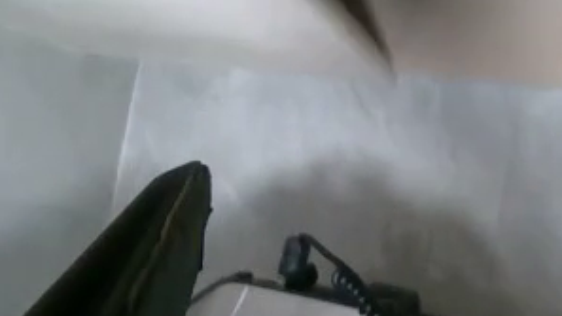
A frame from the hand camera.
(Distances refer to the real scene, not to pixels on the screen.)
What distance separates the point at (456,288) from the point at (417,118)? A rough figure will do.
22 centimetres.
What distance separates the point at (542,214) from the point at (396,165)? A rough figure will do.
19 centimetres.
What distance separates the point at (426,250) from the point at (438,239)? A rough figure will do.
2 centimetres.
Assess if the point at (381,309) is at a larger distance from the camera than the point at (542,214). True or false?
False.
Are the camera and the point at (426,250) less than 30 centimetres apart? True or false?
False.
